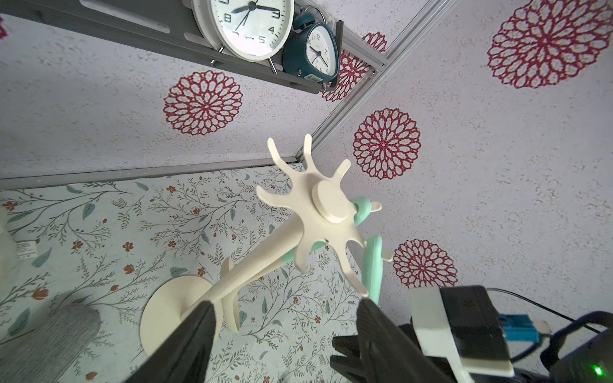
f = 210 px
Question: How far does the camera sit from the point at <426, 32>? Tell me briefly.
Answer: Roughly 54.7cm.

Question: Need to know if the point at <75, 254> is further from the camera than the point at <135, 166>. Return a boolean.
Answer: false

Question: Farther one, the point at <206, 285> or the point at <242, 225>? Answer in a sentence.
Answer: It's the point at <242, 225>.

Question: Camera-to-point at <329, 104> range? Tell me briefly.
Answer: Close to 69.0cm.

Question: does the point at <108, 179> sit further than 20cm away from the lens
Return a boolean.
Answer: true

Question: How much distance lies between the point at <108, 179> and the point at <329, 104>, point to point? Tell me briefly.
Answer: Straight line: 60.6cm.

